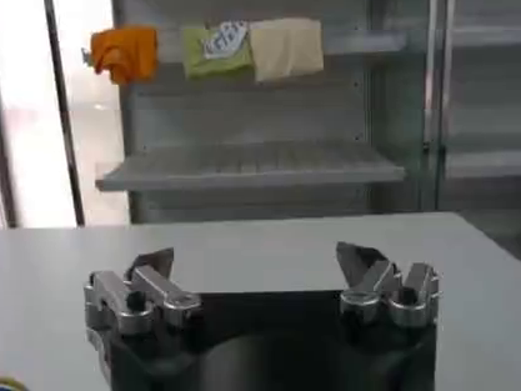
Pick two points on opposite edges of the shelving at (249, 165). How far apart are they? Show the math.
Physical size ≈ 86.6 cm
Endpoints: (113, 170), (388, 160)
Size in the image = √((388 - 113)² + (170 - 160)²) = 275 px
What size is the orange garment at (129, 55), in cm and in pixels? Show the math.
Physical size ≈ 18.1 cm
Endpoints: (91, 55), (155, 55)
Size in the image = 155 - 91 = 64 px
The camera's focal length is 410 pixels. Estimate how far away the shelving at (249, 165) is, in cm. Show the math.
Depth = focal length × physical size / size in the image = 410 × 86.6 / 275 = 129.1 cm
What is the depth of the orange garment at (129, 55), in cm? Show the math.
Depth = focal length × physical size / size in the image = 410 × 18.1 / 64 = 116.0 cm
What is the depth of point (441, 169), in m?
1.07
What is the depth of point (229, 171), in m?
1.20
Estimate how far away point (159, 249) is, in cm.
56.2
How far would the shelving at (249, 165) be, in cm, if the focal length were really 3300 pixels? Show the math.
Depth = focal length × physical size / size in the image = 3300 × 86.6 / 275 = 1039.2 cm
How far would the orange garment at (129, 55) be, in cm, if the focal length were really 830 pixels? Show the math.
Depth = focal length × physical size / size in the image = 830 × 18.1 / 64 = 234.7 cm
